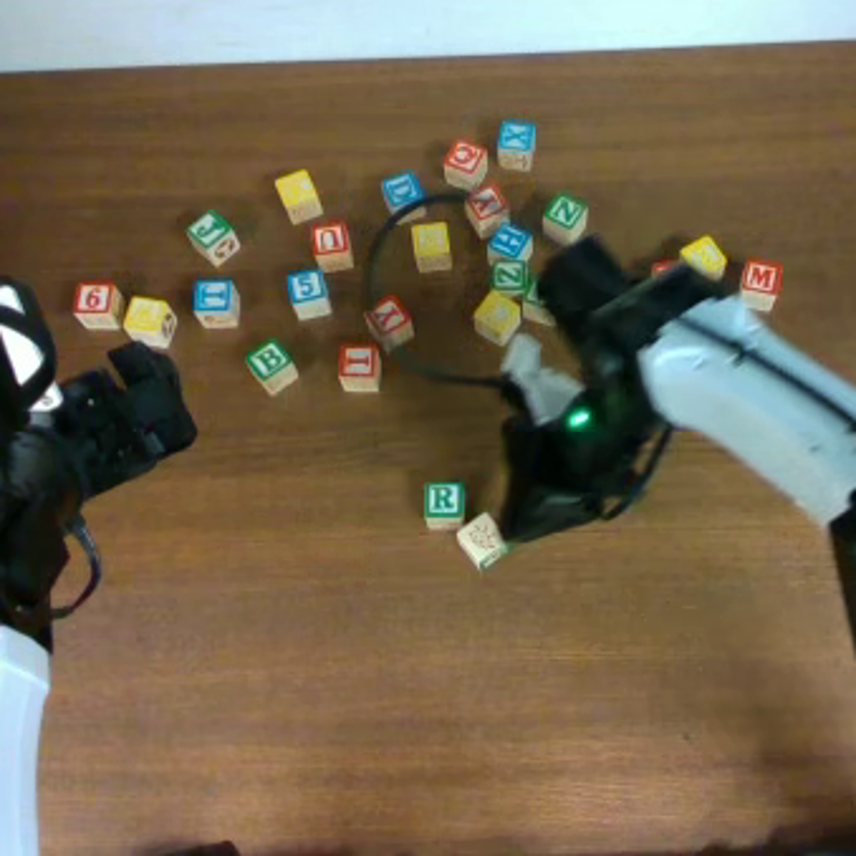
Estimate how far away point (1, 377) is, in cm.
54.3
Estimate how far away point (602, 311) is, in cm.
67.5
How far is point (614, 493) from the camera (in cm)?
79.3
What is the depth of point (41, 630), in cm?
50.2
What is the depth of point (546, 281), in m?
0.766
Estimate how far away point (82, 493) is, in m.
0.615
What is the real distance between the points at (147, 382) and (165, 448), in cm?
4.0
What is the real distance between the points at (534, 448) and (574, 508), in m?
0.051
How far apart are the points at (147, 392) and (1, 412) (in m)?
0.125
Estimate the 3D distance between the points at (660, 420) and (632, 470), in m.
0.091
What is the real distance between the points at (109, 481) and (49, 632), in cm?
15.8
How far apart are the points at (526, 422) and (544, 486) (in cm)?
5.4
